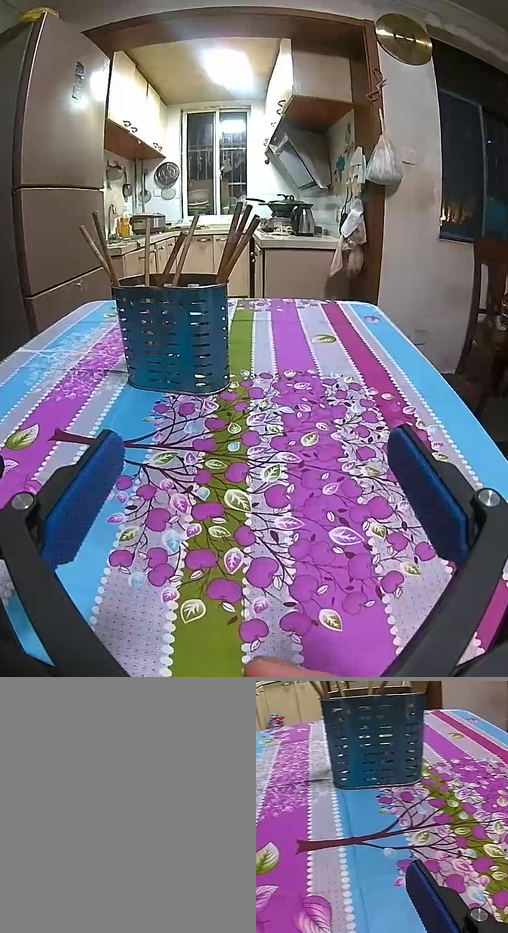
Operator: Pixel <402, 821> or the flowered tablecloth near <301, 853>: which one is nearer the camera?
Robot: the flowered tablecloth near <301, 853>
Operator: The blue perforated utensil holder near <373, 739> or pixel <257, 735>: which one is nearer the camera?
Robot: the blue perforated utensil holder near <373, 739>
Operator: Pixel <385, 743> or pixel <380, 852>: which one is nearer the camera?
Robot: pixel <380, 852>
Operator: Pixel <277, 894> or pixel <450, 757>: which one is nearer the camera?
Robot: pixel <277, 894>
Operator: If you stretched a string from pixel <410, 692> straight to the flowered tablecloth near <301, 853>, how long would it be?
Robot: 0.282 m
Operator: Next, the distance between pixel <385, 743> and the blue perforated utensil holder near <373, 739>.
Robot: 0.019 m
Operator: Estimate the distance that separates pixel <380, 852> and pixel <277, 894>.
Robot: 0.119 m
